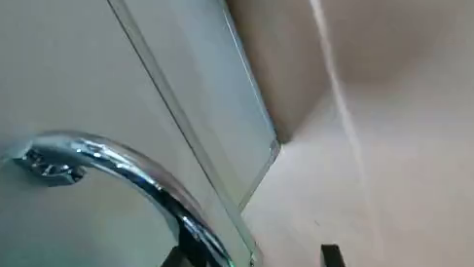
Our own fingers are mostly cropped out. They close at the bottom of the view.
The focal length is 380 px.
[request] If I want the fingers aimed exactly at the lid at 83,86, how do I shift them without going forward?
[reply] Jog 92 mm to the left and 70 mm up.
[request] Does reaching the curved handle at 131,173 mean moving the hand left or right?
[reply] Left for the curved handle at 131,173.
[request] Please estimate how far the lid at 83,86 lies ahead of the gripper tips along its pointing axis.
[reply] 45 mm from the fingertips.
[request] Based on the wrist camera image, which vertical direction must the end effector shift to point directly at the curved handle at 131,173?
[reply] Up, in the image.
